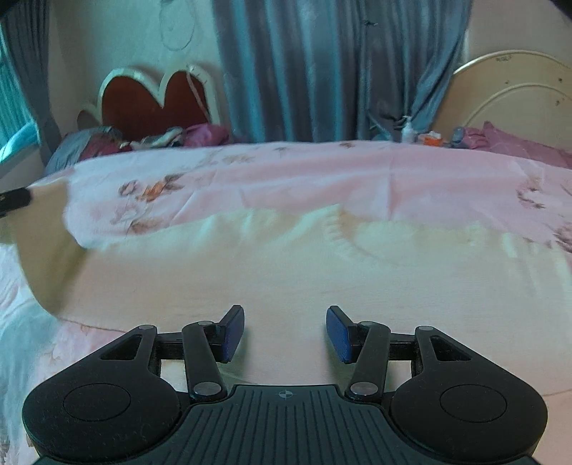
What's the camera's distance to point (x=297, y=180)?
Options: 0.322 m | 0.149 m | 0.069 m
0.322 m
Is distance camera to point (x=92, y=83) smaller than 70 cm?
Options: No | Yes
No
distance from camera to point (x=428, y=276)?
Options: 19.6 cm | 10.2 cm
19.6 cm
